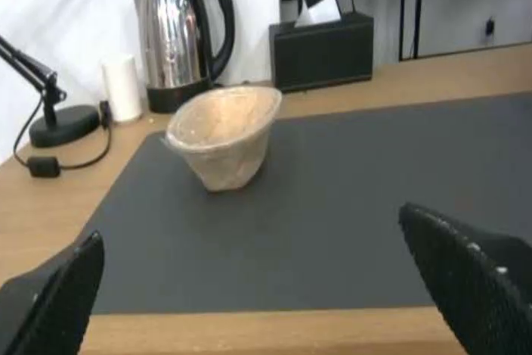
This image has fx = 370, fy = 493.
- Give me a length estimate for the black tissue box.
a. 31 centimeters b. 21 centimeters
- b. 21 centimeters
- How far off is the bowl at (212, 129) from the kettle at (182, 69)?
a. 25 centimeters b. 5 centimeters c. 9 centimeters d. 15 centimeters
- a. 25 centimeters
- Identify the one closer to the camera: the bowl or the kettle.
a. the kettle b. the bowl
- b. the bowl
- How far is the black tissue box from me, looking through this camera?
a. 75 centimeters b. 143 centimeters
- a. 75 centimeters
